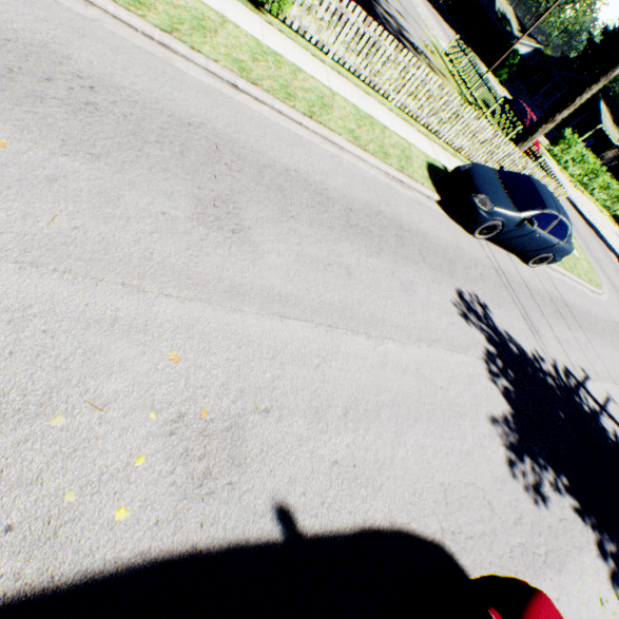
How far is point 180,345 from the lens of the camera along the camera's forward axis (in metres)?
3.10

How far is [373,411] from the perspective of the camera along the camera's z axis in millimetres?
4074

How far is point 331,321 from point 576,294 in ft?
41.6

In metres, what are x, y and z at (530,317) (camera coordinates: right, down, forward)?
(5.67, 0.21, 8.62)

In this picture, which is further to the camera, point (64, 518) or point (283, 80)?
point (283, 80)

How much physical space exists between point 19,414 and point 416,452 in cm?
388

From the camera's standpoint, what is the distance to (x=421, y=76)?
9.77 metres

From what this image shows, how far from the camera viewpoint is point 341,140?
687 cm

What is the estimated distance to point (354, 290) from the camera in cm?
496

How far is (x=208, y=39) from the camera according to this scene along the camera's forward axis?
18.8ft

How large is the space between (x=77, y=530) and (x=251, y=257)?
9.51 feet

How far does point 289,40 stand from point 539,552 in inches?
425

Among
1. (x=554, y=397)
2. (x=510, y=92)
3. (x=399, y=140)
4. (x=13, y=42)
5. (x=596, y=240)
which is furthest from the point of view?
(x=510, y=92)

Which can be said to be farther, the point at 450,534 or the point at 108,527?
the point at 450,534

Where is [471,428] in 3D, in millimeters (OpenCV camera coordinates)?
(2407, 1759, 5028)

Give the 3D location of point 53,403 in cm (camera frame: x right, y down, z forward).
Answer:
(-180, 66, 240)

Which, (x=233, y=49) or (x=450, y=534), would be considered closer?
(x=450, y=534)

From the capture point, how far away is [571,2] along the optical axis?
67332 mm

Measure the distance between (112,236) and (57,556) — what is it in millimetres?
2482

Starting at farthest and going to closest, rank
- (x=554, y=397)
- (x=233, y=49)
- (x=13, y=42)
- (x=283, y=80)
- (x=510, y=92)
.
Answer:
(x=510, y=92), (x=554, y=397), (x=283, y=80), (x=233, y=49), (x=13, y=42)

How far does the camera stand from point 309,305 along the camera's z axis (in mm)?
4289

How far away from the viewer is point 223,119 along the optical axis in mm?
5090

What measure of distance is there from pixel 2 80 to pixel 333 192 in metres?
4.37
